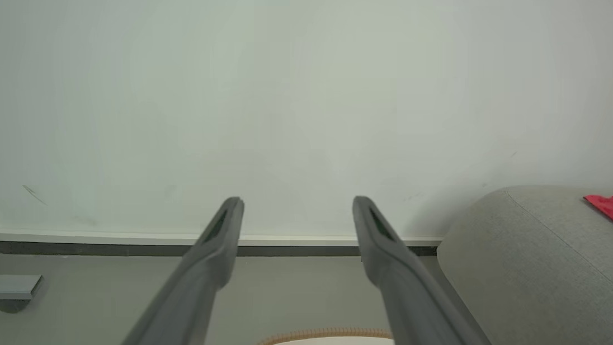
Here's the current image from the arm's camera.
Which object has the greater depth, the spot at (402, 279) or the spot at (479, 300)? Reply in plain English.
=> Between the spot at (402, 279) and the spot at (479, 300), the more distant from the lens is the spot at (479, 300).
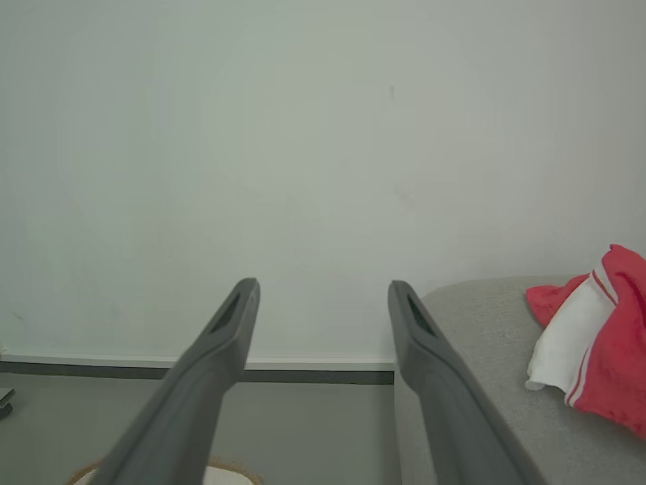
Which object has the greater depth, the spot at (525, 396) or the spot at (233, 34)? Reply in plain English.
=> Between the spot at (525, 396) and the spot at (233, 34), the more distant from the lens is the spot at (233, 34).
